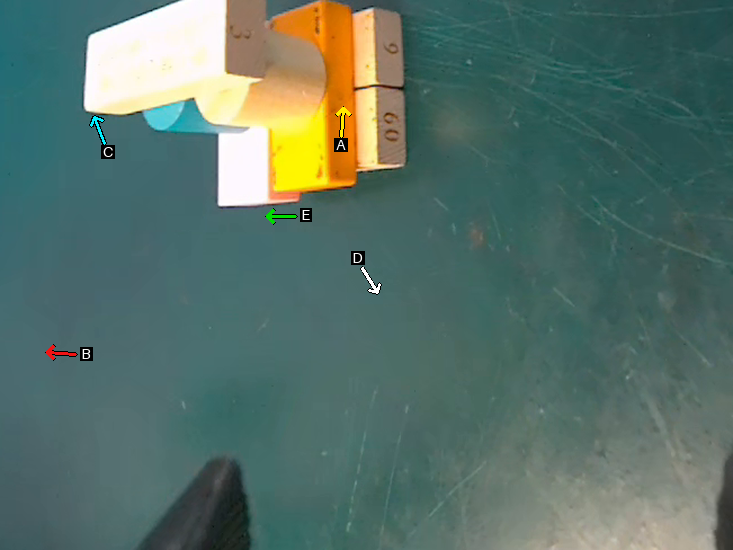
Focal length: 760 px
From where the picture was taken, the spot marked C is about 41.8 cm away.
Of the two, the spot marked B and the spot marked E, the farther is the spot marked B.
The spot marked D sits 27.2 cm from the camera.
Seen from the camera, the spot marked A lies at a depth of 25.0 cm.
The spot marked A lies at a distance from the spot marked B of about 27.4 cm.
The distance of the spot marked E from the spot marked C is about 15.8 cm.
